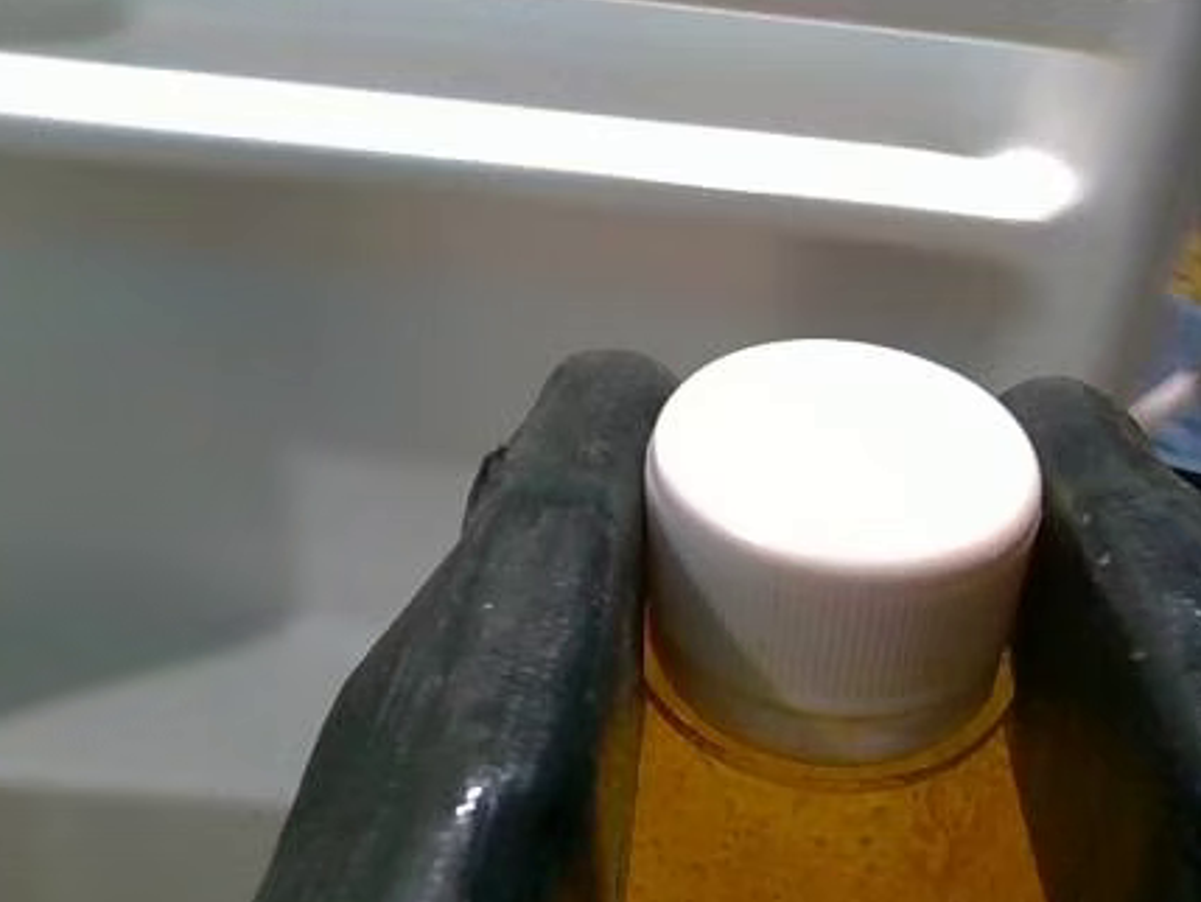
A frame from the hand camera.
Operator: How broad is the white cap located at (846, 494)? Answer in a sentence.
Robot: The width of the white cap located at (846, 494) is 0.025 m.
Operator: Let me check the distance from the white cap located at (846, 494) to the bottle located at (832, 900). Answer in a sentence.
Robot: The distance from the white cap located at (846, 494) to the bottle located at (832, 900) is 0.032 m.
